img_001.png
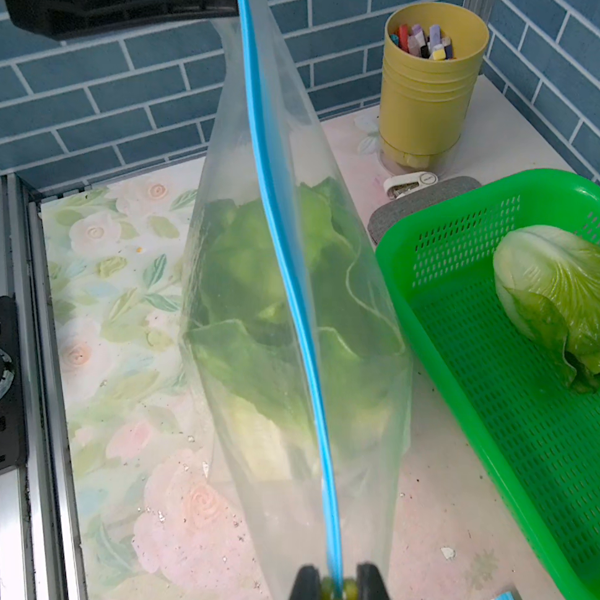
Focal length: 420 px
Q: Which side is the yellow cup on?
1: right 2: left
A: 1
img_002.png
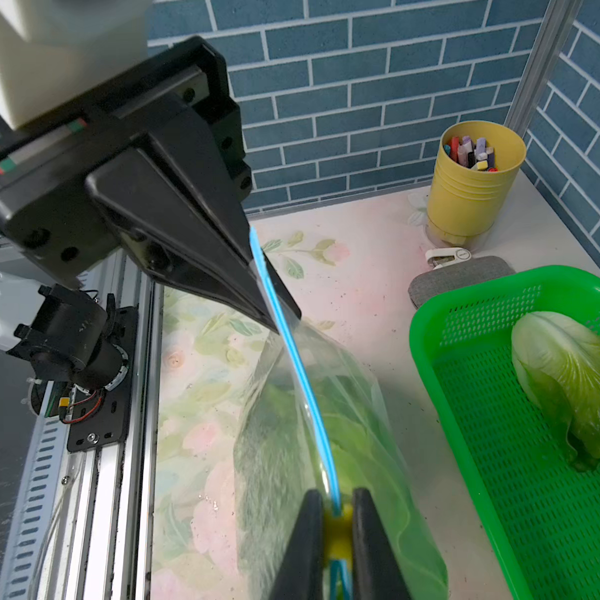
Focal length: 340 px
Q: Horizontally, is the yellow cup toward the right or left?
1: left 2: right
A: 2
